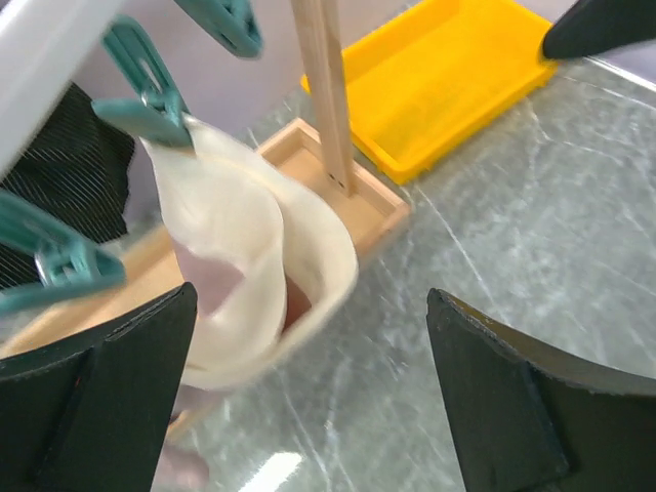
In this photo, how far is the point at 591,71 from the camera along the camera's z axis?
658 millimetres

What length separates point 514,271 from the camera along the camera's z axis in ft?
1.740

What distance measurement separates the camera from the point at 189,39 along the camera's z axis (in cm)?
52.0

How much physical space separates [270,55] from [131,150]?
0.846 feet

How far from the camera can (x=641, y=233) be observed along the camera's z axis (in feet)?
1.747

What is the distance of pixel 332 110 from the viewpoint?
17.46 inches

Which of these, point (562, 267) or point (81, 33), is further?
point (562, 267)

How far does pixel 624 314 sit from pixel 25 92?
23.83 inches

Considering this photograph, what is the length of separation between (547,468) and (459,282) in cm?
48.3

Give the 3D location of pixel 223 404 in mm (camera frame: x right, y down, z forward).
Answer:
(-129, 195, 501)

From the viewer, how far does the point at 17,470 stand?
68 mm

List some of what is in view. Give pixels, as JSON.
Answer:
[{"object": "teal pin", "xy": [144, 97]}]

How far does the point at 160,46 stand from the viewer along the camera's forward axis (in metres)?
0.500

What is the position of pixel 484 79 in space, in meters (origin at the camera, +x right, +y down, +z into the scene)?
(0.267, -0.286, 0.673)

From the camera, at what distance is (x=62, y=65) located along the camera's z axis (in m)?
0.093

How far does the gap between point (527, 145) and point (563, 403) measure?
2.090 feet

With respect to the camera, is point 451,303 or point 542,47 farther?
point 542,47

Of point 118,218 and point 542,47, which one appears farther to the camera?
point 118,218
